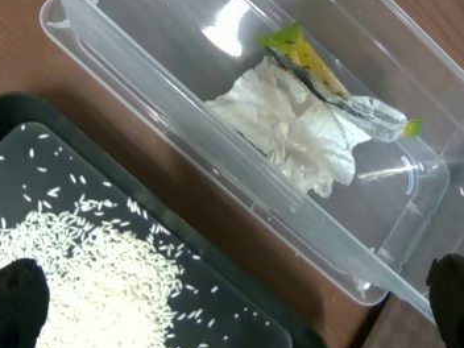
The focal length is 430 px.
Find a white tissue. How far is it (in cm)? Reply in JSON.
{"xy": [294, 127], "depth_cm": 29.6}
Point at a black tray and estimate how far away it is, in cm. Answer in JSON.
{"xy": [256, 334], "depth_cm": 30.1}
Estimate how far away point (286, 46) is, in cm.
30.8
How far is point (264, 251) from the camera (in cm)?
31.5
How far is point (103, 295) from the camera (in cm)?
27.9
